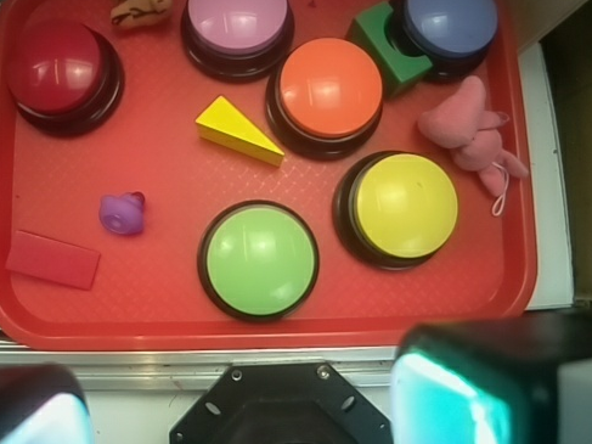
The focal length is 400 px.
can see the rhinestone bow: No
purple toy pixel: (x=122, y=214)
